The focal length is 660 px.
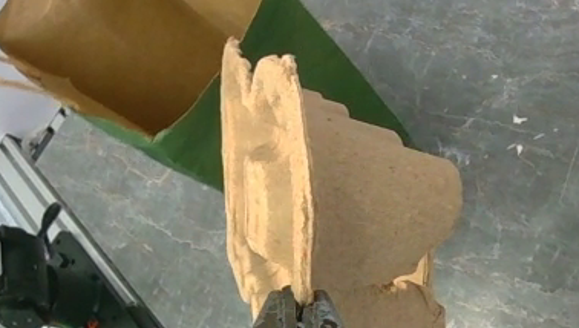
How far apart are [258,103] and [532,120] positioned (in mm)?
414

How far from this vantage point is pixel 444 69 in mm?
585

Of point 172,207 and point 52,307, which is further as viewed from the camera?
point 172,207

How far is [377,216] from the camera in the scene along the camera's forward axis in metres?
0.15

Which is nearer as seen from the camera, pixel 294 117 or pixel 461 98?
pixel 294 117

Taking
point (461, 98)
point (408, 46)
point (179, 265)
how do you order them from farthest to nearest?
1. point (179, 265)
2. point (408, 46)
3. point (461, 98)

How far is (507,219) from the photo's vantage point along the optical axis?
1.668 ft

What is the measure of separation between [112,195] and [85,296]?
5.05 inches

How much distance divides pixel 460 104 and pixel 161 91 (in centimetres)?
25.9

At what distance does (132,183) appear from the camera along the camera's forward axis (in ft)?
2.46

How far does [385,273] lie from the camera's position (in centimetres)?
16.0

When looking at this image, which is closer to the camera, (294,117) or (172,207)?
(294,117)

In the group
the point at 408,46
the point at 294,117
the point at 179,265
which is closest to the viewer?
the point at 294,117

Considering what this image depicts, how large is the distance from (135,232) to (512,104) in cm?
41.2

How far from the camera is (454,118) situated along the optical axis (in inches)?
22.20

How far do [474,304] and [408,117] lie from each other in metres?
0.18

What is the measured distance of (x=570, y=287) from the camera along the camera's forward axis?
18.37 inches

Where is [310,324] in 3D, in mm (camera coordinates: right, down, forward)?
(4, 29, 117)

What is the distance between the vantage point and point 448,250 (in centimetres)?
52.6

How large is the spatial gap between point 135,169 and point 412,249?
0.63 metres

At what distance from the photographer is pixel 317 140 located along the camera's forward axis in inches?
5.86

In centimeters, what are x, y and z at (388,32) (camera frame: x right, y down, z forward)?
(9.3, -12.1, 63.1)

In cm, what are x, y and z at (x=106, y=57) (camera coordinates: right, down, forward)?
(-11.4, -6.5, 42.4)
